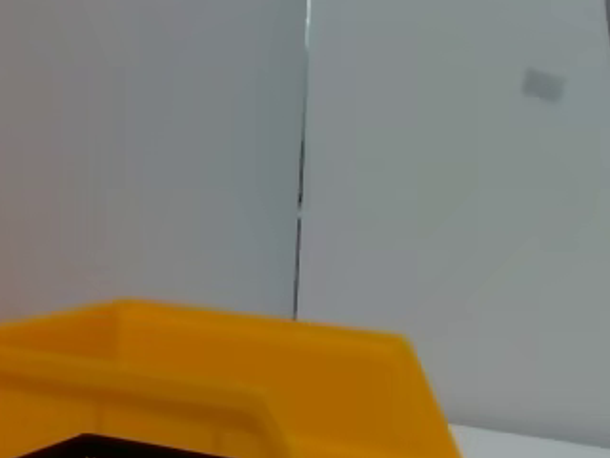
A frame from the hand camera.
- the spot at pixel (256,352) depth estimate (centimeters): 62.5
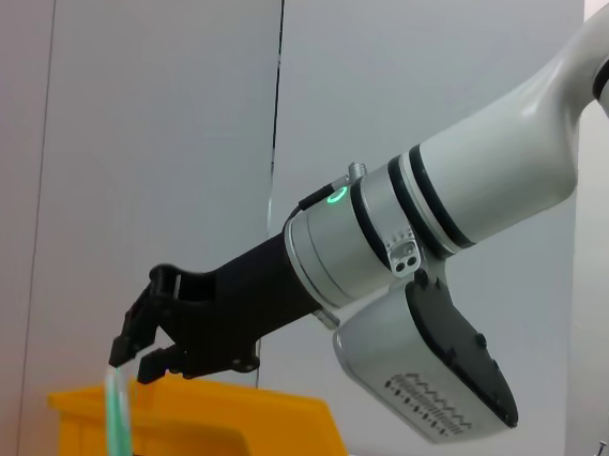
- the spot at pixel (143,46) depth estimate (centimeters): 69.1
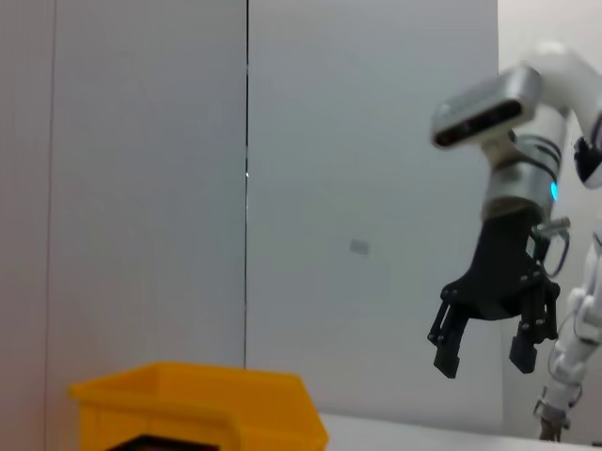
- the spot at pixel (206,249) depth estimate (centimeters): 85.1
